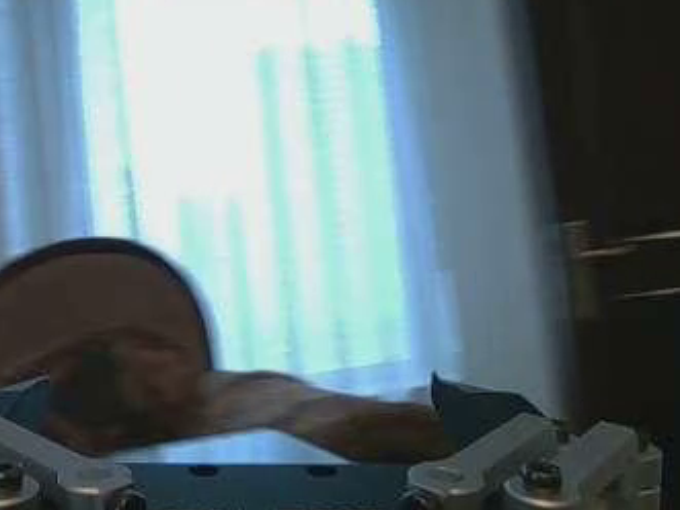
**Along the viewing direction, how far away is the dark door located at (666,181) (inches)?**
Around 82.4 inches.

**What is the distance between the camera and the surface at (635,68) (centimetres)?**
The surface at (635,68) sits about 209.6 centimetres away.

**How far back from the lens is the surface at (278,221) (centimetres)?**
Estimated at 278.7 centimetres.

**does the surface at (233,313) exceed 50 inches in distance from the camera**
Yes.

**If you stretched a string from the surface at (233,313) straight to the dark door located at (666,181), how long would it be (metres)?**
They're about 1.341 metres apart.

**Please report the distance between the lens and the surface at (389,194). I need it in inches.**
117.6 inches, roughly.

